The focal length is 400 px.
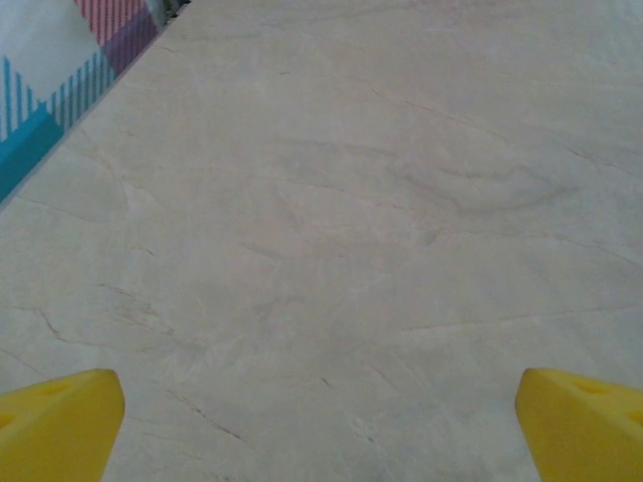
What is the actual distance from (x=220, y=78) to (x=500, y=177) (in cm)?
21.4

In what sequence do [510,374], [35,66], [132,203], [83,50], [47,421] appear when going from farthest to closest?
[83,50], [35,66], [132,203], [510,374], [47,421]

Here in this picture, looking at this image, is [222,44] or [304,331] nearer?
[304,331]

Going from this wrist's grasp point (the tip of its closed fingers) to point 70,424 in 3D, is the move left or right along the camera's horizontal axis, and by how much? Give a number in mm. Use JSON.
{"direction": "left", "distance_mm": 48}

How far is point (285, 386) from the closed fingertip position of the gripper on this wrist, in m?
0.078

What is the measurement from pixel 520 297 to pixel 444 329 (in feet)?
0.128

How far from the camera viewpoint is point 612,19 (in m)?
0.296

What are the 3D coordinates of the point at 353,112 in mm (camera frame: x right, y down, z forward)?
(25, -86, 262)

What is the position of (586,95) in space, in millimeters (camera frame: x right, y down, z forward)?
(174, -94, 250)

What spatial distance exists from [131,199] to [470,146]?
0.207m

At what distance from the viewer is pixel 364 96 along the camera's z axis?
271mm

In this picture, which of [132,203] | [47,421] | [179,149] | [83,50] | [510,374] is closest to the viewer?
[47,421]

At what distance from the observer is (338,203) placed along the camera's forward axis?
0.220 m

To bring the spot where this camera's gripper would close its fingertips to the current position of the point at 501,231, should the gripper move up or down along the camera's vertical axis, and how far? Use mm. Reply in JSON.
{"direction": "up", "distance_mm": 41}

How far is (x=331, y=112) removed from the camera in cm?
26.5

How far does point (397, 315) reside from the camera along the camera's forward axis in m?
0.178

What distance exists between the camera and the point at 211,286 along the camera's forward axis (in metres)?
0.197

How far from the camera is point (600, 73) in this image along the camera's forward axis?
26.2 centimetres

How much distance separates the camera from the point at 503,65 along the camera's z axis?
277 mm

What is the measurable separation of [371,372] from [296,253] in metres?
0.070

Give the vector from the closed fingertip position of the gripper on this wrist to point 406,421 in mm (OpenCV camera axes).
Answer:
(35, 35, 60)

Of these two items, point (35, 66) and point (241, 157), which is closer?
point (241, 157)

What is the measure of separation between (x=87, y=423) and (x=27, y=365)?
0.443ft

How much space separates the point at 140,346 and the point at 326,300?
0.089 metres

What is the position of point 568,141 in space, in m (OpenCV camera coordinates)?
(0.148, -0.060, 0.229)

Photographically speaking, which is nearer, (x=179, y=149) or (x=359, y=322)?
(x=359, y=322)

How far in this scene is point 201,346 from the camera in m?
0.179
